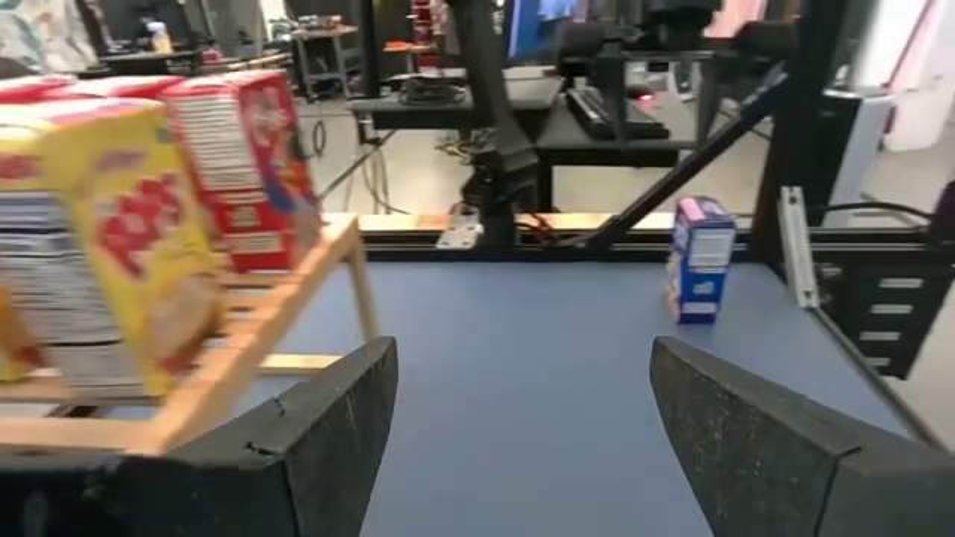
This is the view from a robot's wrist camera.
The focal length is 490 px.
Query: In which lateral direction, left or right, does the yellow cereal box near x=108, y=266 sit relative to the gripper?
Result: Hmm, left.
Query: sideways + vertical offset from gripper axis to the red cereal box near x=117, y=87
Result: Move the gripper 9.2 inches left and 2.5 inches up.
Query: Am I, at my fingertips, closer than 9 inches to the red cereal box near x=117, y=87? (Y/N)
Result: N
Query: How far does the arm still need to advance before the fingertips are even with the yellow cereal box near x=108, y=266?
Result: The yellow cereal box near x=108, y=266: 3.3 inches.
